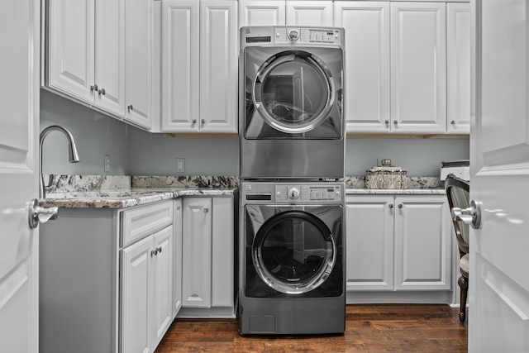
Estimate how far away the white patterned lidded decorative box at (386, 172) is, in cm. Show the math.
Endpoints: (365, 176), (407, 176)
Real size ≈ 34.0 cm
Size in pixels = 407 - 365 = 42 px
Focal length ≈ 360 px
Distance = focal length × real size / size in pixels = 360 × 34.0 / 42 = 291.4 cm
